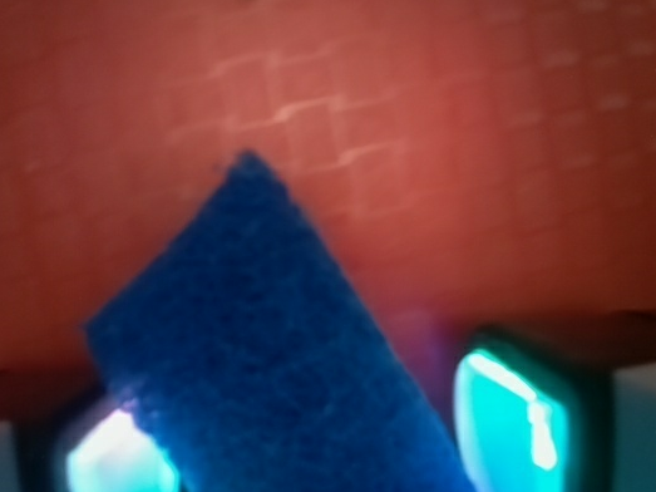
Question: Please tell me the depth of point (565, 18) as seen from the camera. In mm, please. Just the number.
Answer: 79

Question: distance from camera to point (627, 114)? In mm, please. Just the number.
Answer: 81

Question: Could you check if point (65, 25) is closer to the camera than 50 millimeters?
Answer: No

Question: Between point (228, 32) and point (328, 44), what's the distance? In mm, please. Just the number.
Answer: 19

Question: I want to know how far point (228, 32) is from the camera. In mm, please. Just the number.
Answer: 75

